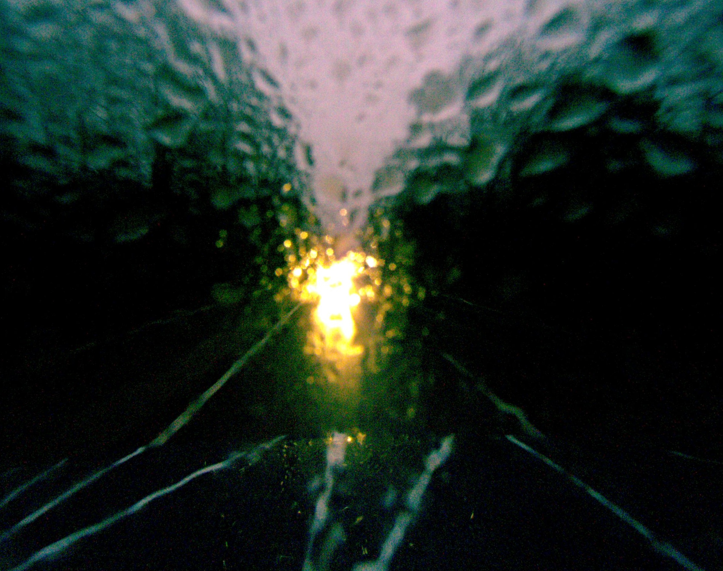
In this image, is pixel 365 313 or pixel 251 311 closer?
pixel 365 313

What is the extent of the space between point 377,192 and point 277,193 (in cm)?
3784

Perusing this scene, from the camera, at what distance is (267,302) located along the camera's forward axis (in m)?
15.5

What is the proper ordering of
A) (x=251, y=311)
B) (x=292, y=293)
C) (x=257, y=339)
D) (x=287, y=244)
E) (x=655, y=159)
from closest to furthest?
(x=257, y=339) < (x=251, y=311) < (x=655, y=159) < (x=292, y=293) < (x=287, y=244)

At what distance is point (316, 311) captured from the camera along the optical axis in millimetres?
11835

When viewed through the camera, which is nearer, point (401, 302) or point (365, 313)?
point (365, 313)

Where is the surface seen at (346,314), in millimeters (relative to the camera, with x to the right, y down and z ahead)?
(-494, 903, 10229)

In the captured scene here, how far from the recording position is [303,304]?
1394 centimetres

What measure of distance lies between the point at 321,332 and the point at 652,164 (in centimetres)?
1597

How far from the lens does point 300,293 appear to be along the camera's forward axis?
1985 cm

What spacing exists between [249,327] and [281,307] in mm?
4130

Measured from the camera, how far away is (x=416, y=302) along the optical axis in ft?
43.3

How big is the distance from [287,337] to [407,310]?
15.7 feet

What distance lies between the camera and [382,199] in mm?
75959

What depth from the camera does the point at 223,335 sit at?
8.44 meters

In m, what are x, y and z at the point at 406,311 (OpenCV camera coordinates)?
(1.43, 0.84, 10.84)

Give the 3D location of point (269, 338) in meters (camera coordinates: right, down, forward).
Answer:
(-2.16, 1.23, 7.61)

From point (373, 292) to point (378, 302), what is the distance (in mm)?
4562

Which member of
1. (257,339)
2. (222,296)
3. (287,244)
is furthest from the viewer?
(287,244)

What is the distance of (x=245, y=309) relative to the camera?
13445mm

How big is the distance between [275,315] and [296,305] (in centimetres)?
200

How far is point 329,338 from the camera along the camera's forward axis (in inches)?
296

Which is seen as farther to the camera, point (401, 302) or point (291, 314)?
point (401, 302)
